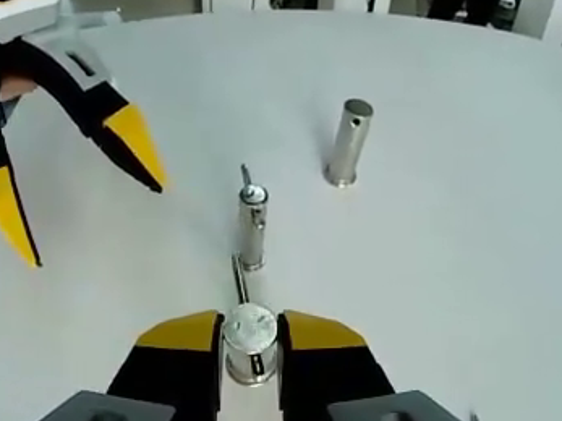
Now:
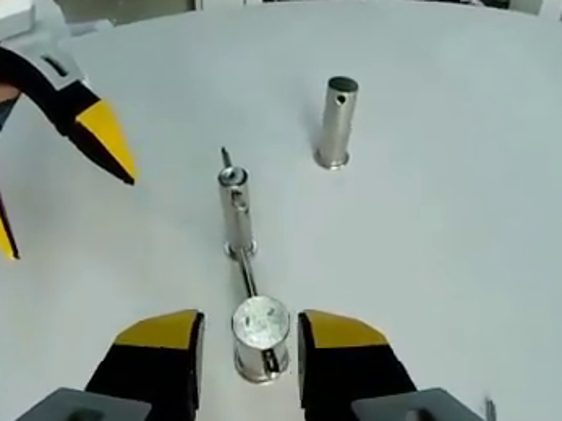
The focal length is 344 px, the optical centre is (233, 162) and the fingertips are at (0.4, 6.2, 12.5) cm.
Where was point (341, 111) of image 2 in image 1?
[355, 133]
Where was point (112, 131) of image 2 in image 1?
[140, 138]
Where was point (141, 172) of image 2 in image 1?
[168, 181]
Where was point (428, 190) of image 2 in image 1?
[430, 212]
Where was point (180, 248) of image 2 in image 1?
[191, 255]
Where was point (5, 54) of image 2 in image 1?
[28, 48]
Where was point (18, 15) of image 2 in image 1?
[44, 9]
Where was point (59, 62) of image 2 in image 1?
[84, 60]
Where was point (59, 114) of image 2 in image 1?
[84, 115]
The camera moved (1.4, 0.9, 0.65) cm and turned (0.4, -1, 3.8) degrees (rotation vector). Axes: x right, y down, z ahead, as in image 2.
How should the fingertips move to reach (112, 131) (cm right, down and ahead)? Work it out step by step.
Same point in image 1: (140, 138)
Lens distortion: too large to triangulate
Depth ≈ 17.4 cm
Right of the camera ≈ -6.4 cm
Down from the camera ≈ -1.6 cm
From the fingertips = (right, down, depth) − fingertips = (-6.4, -1.6, 17.4) − (0.4, 6.2, 12.5) = (-6.8, -7.8, 4.9) cm
Is that point where the fingertips would close? no
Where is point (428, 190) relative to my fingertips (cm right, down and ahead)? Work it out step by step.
Same point in image 1: (430, 212)
Lens distortion: too large to triangulate
Depth ≈ 21.5 cm
Right of the camera ≈ 13.8 cm
Down from the camera ≈ 2.0 cm
From the fingertips = (right, down, depth) − fingertips = (13.8, 2.0, 21.5) − (0.4, 6.2, 12.5) = (13.4, -4.2, 9.0) cm
Is that point where the fingertips would close? no
